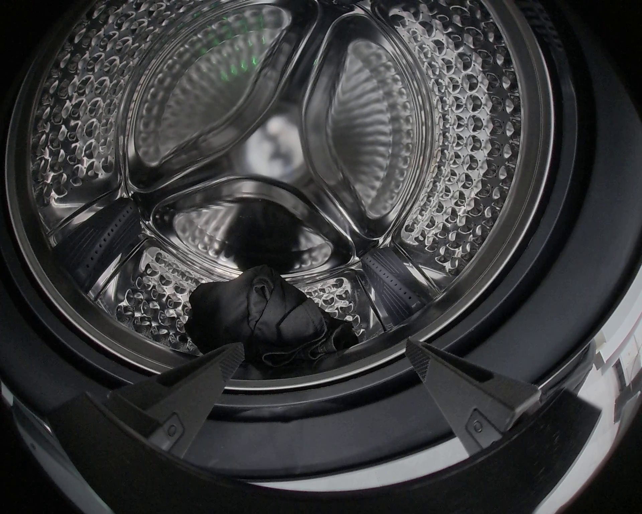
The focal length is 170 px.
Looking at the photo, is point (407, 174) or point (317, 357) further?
point (407, 174)

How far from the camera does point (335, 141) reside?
0.209m

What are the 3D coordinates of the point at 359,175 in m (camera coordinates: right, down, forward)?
(0.062, -0.128, 0.258)

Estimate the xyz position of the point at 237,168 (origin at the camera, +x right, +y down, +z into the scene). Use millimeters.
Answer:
(-112, -118, 205)

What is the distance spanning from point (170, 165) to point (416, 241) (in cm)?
41.2

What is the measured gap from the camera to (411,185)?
29.1 cm

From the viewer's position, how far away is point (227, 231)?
0.278m

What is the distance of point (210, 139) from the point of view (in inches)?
6.76

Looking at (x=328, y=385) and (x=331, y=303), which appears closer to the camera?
(x=328, y=385)

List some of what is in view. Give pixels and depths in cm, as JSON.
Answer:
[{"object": "steel drum", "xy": [281, 133], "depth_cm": 18.5}, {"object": "crumpled black garment", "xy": [260, 316], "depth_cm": 21.0}]

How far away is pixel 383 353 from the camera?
13.0cm

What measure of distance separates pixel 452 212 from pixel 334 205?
0.611 ft

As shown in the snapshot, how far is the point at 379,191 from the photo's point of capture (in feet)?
0.960

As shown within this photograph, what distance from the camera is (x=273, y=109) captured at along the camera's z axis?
0.165 meters

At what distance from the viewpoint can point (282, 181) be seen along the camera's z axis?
228 millimetres

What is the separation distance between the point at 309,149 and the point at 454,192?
8.85 inches

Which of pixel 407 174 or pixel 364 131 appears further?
pixel 407 174
